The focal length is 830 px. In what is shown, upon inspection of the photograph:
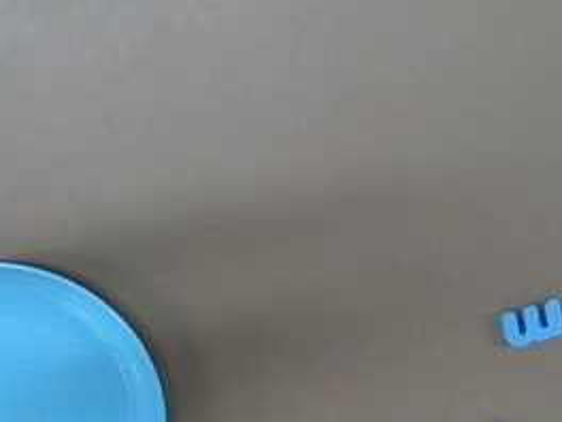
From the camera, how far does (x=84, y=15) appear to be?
455 millimetres

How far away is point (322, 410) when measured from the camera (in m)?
0.513

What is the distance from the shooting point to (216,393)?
49.9 cm

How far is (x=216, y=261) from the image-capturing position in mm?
488

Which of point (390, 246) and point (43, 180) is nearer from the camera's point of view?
point (43, 180)

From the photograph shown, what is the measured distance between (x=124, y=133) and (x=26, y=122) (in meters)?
0.056

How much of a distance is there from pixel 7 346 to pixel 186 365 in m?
0.108

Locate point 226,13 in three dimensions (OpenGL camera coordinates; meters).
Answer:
(-0.032, 0.109, -0.470)

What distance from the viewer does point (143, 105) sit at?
18.41 inches

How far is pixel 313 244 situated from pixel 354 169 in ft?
0.161

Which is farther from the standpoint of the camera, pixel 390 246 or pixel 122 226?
pixel 390 246

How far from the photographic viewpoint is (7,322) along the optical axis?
0.464 m

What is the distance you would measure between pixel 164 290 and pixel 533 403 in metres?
0.245

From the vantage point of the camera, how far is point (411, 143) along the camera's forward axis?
0.500 meters

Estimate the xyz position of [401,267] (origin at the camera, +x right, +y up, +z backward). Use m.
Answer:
(0.070, -0.035, -0.510)

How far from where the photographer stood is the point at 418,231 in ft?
1.669

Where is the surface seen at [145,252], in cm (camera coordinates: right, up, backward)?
(-8.0, -2.4, -47.9)

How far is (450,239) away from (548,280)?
0.224 feet

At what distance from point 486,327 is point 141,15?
0.278 meters

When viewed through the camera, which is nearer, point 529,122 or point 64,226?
point 64,226

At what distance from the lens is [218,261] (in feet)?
1.602
